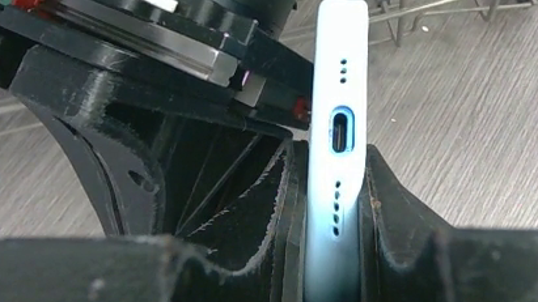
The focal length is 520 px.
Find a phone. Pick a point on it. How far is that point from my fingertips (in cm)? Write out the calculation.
Where the fingertips would meet: pixel (328, 154), depth ≈ 14.9 cm
Phone: pixel (340, 81), depth ≈ 11.4 cm
Forward = object depth − fingertip depth = 11.4 − 14.9 = -3.5 cm
Right of the fingertips ≈ 0.4 cm
Down from the fingertips ≈ -2.0 cm
Distance = √(forward² + right² + down²) = √((-3.5)² + 0.4² + (-2.0)²) = 4.1 cm
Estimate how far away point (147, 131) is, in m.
0.12
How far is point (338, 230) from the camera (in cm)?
10.3
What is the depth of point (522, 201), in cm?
35.1
